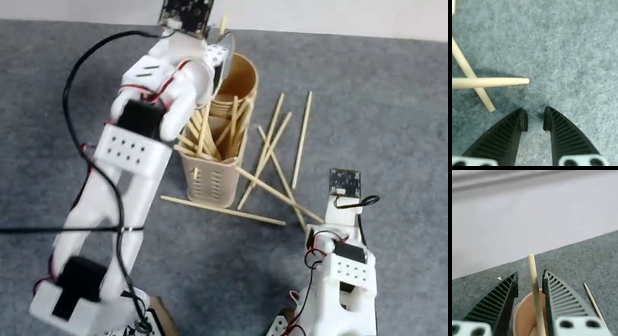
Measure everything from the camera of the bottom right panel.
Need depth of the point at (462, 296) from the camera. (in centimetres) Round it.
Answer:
The point at (462, 296) sits about 38 centimetres away.
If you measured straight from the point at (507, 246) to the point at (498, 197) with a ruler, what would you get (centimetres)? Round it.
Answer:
The distance is about 14 centimetres.
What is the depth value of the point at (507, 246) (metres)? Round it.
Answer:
0.42 metres.
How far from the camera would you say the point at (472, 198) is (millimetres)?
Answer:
Looks like 301 millimetres.
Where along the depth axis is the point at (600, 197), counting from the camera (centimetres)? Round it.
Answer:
Around 43 centimetres.
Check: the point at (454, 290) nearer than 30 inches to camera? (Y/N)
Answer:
Y
